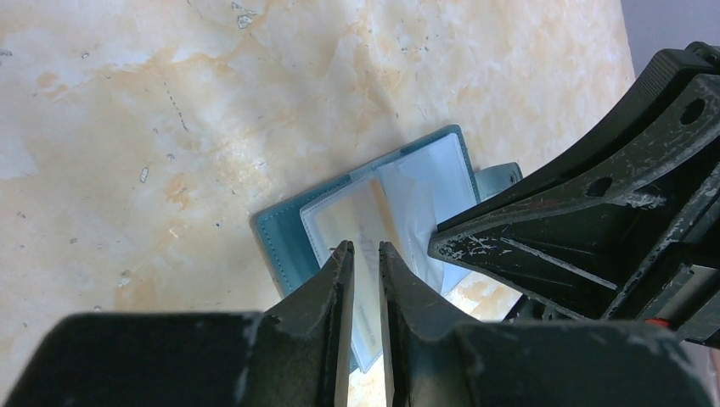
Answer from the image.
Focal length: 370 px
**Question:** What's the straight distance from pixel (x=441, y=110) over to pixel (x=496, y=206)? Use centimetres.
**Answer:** approx 11.2 cm

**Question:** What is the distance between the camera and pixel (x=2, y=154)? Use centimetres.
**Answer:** Roughly 12.6 cm.

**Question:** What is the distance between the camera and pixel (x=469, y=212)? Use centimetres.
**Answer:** Around 16.8 cm.

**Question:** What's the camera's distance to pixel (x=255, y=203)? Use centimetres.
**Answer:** It's roughly 17.8 cm from the lens.

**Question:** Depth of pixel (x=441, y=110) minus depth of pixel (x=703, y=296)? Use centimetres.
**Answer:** By about 12.8 cm.

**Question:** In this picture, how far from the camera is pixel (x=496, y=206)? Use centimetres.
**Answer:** Roughly 16.1 cm.

